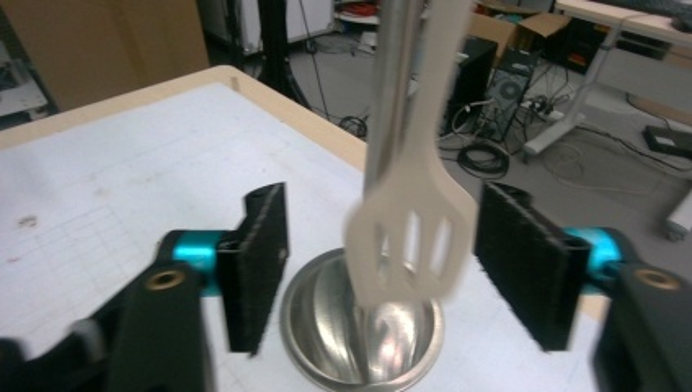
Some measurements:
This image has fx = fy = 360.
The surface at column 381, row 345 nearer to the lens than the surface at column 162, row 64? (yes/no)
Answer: yes
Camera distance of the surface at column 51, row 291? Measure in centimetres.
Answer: 32.8cm
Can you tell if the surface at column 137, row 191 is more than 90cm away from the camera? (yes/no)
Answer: no
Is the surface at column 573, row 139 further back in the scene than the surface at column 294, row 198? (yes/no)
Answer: yes
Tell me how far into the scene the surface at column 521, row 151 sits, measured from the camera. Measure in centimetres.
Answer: 163.9cm
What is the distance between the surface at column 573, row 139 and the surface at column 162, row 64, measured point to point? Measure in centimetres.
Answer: 208.5cm
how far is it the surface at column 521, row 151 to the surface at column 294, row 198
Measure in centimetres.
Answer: 150.6cm
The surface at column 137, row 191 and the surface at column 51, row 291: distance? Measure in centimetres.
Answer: 14.1cm
